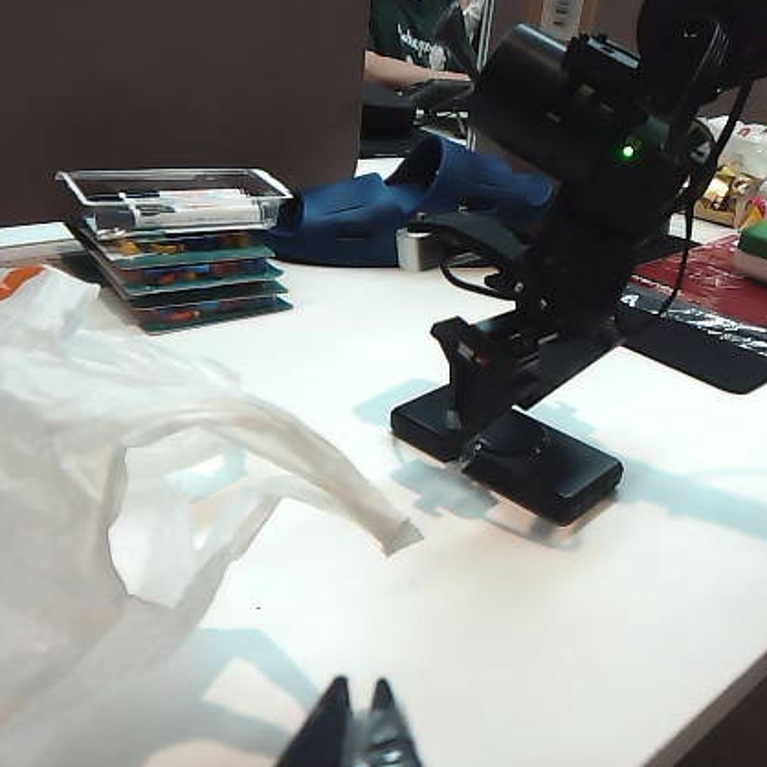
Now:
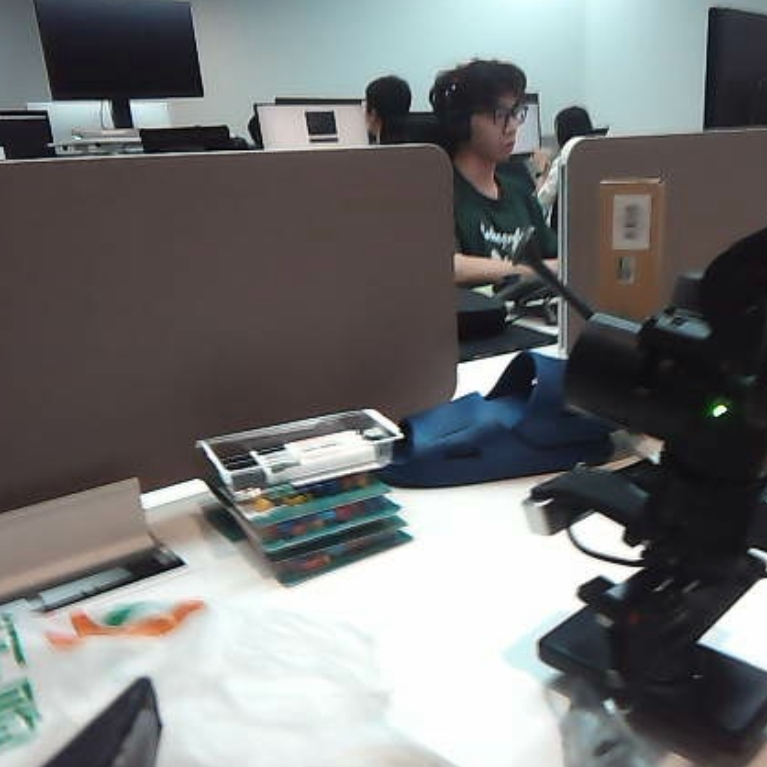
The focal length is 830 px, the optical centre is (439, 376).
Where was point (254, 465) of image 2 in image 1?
[121, 202]
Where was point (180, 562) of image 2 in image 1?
hidden
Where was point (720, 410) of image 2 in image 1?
[629, 150]
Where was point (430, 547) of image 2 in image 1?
[308, 317]
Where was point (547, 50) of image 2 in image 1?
out of view
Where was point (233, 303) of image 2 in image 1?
[110, 23]
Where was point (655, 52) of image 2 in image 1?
out of view
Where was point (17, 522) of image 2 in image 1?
out of view
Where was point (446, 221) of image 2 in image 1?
out of view
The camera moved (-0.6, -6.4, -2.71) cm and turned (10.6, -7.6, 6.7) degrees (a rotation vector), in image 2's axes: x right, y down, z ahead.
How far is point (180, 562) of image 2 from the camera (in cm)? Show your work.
Match in image 1: hidden, so can't triangulate
Depth ~ 73.4 cm
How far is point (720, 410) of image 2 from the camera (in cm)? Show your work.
Match in image 1: (629, 150)
Lens distortion: small
Without the rotation = (629, 150) rotated by (-10.6, 7.6, -6.7) degrees = (721, 276)
Parallax in y = 276 - 410 = -134 px
Pixels from centre = 276 - 376 = -100 px
Depth = (focal length * move down - pixels from centre * move ahead) / parallax = (830 * (-6.4) - (-100) * (-2.71)) / (-134) = (-5312 - 271) / (-134) = -5583 / (-134) = 41.7 cm
